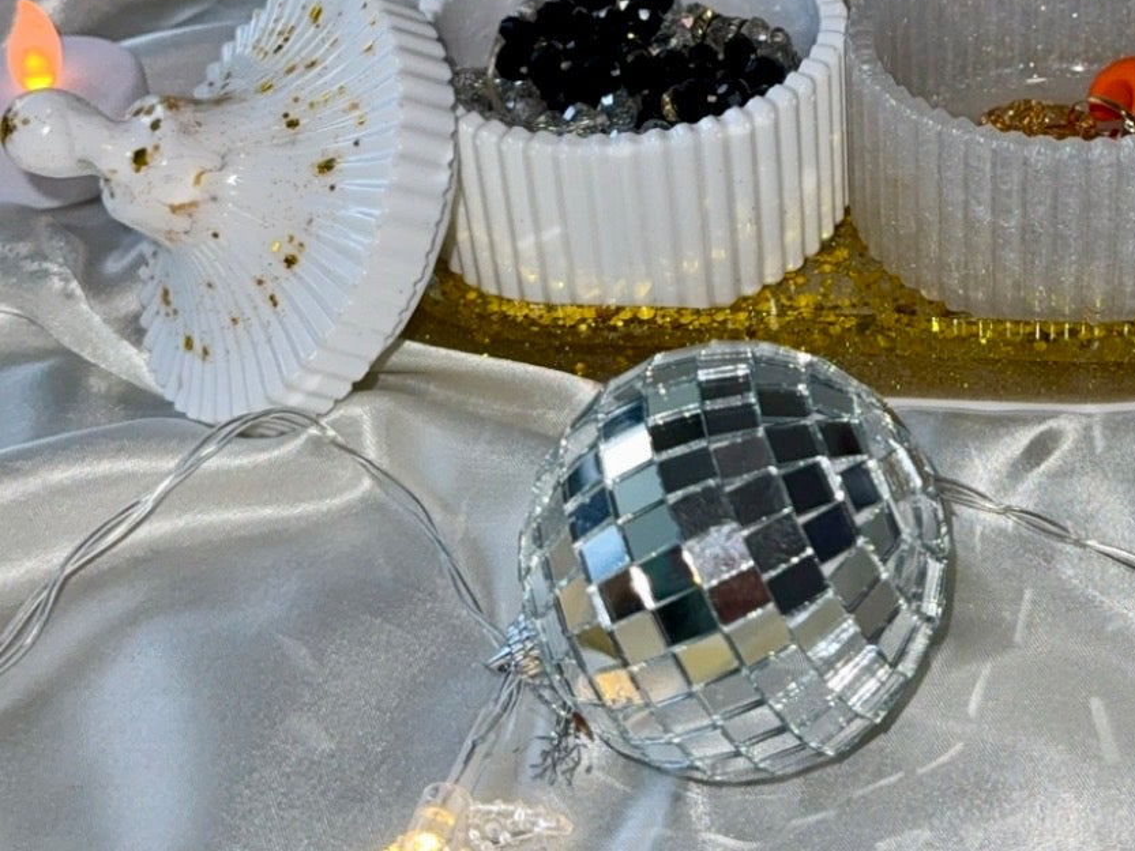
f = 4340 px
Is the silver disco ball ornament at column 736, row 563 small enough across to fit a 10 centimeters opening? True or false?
True
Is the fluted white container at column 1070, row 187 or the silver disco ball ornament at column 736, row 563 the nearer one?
silver disco ball ornament
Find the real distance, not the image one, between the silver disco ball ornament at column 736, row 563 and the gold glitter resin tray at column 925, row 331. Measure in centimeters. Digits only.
12.8
